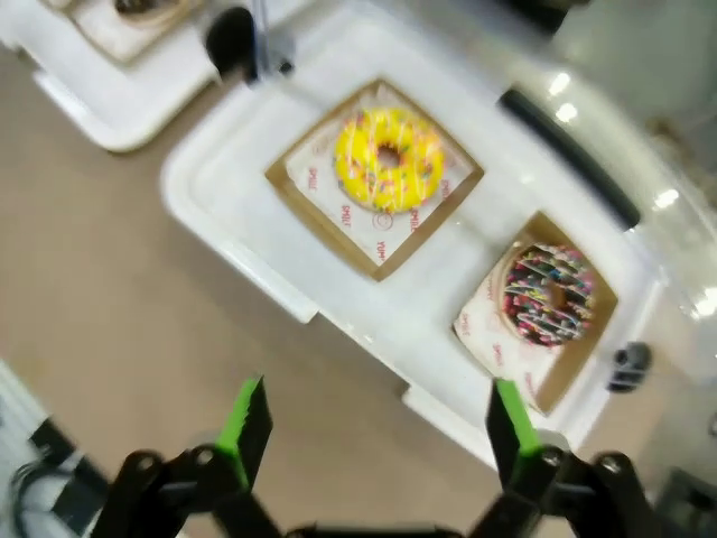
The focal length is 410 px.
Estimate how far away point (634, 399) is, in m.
0.38
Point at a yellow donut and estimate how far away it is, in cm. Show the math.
Location: (392, 189)
Edge pixels: (335, 160), (443, 160)
Apparent size = 443 − 335 = 108 px
Physical size ≈ 9.1 cm
Depth = focal length × physical size / apparent size = 410 × 9.1 / 108 = 34.5 cm
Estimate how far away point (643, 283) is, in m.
0.38
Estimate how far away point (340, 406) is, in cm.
33.8
